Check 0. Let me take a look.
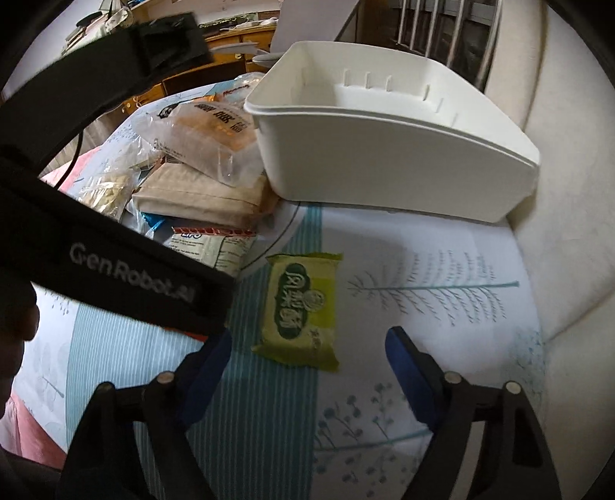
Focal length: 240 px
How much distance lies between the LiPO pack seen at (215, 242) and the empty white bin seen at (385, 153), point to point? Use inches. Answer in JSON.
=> {"result_in": 4.9}
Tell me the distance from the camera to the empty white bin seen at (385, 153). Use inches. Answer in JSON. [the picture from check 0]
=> {"result_in": 5.3}
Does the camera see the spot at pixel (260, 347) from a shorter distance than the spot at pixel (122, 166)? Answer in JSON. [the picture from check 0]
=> {"result": true}
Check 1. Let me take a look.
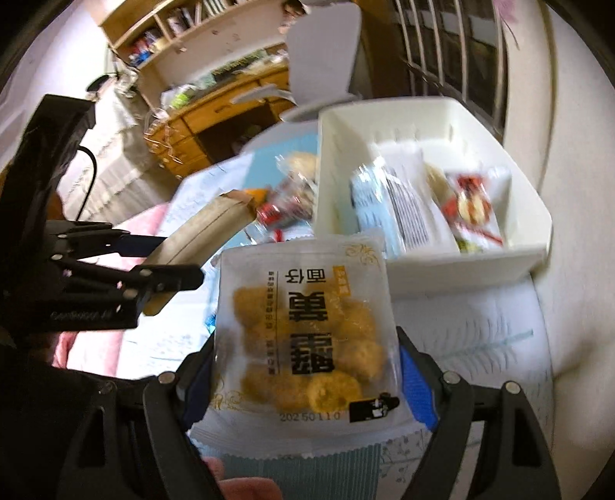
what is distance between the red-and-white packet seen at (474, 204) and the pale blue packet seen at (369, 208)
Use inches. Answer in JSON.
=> {"result_in": 4.8}
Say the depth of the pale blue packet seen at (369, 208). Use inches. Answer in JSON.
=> {"result_in": 10.1}
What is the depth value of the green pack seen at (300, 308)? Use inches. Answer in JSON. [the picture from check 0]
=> {"result_in": 5.3}
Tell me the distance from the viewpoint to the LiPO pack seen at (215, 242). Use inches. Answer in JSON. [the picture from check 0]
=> {"result_in": 6.1}
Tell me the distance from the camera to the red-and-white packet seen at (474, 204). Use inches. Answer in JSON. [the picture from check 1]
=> {"result_in": 8.2}
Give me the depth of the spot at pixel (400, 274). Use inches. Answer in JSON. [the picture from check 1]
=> {"result_in": 7.3}
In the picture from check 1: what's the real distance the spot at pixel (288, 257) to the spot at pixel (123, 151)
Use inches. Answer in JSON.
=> {"result_in": 65.9}
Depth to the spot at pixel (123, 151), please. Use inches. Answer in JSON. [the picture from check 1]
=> {"result_in": 43.2}
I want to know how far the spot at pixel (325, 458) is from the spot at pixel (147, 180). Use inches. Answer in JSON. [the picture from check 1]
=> {"result_in": 68.2}
